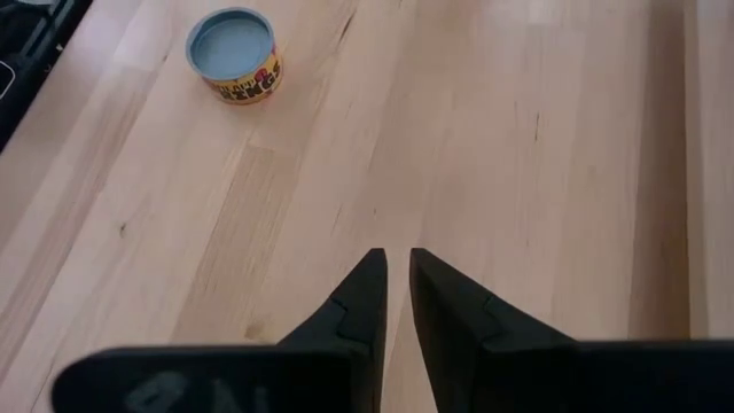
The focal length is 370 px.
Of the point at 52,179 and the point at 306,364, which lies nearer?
the point at 306,364

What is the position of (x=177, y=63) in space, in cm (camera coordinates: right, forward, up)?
(-15.6, 30.3, 11.8)

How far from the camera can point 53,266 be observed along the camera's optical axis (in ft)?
0.837

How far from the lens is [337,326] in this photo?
0.061m

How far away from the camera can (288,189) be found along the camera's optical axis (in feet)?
0.875

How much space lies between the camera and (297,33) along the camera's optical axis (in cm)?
30.8

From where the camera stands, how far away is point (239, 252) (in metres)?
0.254

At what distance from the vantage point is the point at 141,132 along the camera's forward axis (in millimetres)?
285

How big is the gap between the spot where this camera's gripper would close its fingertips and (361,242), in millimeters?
145

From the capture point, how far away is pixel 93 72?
303 millimetres

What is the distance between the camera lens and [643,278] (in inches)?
9.47

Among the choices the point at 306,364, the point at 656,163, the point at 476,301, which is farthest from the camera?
the point at 656,163

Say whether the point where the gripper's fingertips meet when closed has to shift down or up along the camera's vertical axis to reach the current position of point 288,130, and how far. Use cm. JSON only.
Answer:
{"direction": "up", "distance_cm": 7.6}

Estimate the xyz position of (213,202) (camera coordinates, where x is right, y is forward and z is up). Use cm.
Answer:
(-10.9, 26.5, 0.3)

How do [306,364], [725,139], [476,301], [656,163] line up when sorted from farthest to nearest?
1. [656,163]
2. [725,139]
3. [476,301]
4. [306,364]

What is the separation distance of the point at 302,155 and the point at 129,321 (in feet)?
0.528

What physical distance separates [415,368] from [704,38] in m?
0.286

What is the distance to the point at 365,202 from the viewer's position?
0.262 m

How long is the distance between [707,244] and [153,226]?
1.131 ft

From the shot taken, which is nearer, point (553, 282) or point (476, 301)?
point (476, 301)

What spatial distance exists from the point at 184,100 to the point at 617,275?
340 millimetres

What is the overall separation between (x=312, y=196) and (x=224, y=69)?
4.47 inches

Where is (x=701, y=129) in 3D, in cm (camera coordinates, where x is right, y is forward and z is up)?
(20.4, 22.2, 4.7)

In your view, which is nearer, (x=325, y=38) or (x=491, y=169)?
(x=491, y=169)

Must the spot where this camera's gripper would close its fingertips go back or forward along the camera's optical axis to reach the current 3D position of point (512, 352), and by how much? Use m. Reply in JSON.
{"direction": "back", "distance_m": 0.057}

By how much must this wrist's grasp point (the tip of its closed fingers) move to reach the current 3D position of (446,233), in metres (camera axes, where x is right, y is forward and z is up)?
(0.045, 0.145, 0.000)

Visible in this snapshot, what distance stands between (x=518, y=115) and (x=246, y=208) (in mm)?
214
